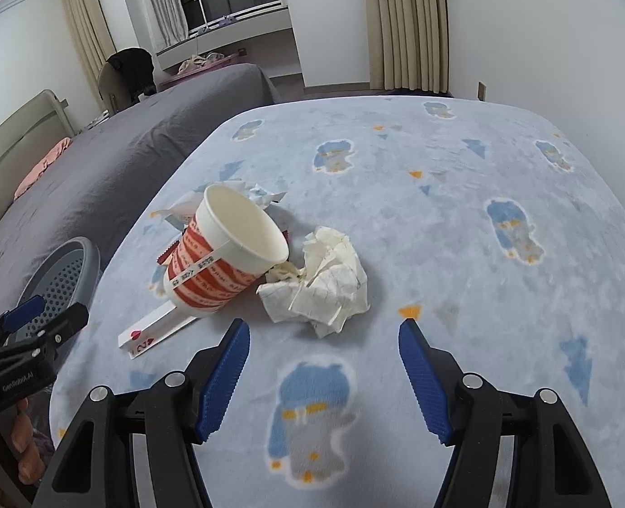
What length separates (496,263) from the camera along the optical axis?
7.68 inches

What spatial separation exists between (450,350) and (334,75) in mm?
2112

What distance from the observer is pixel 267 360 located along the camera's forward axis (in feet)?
0.60

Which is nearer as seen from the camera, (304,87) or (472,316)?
(472,316)

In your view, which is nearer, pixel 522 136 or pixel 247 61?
pixel 522 136

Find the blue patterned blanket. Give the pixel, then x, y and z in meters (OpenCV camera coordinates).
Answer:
(481,233), at (0.152, -0.020, 0.218)

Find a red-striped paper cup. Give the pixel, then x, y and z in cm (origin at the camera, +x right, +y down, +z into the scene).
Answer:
(225, 253), at (-5.1, 0.0, 15.9)

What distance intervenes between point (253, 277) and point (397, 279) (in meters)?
0.11

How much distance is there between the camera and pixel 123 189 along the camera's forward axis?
0.55 meters

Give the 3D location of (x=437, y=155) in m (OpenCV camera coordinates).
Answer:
(0.155, -0.125, 0.310)

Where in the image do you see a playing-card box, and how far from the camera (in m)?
[155,325], 0.204 m

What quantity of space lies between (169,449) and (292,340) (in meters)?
0.15

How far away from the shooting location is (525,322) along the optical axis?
0.16 meters

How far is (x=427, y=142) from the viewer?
0.33 meters

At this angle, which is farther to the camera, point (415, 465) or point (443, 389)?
point (415, 465)

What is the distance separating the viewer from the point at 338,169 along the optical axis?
12.55 inches

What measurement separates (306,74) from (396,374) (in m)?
2.18

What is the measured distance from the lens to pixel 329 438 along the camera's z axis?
141mm

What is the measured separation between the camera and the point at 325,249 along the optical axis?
20.8 cm

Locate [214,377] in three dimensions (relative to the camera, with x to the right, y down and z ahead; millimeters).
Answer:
(-31, 38, 78)

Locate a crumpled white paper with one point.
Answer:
(327, 280)
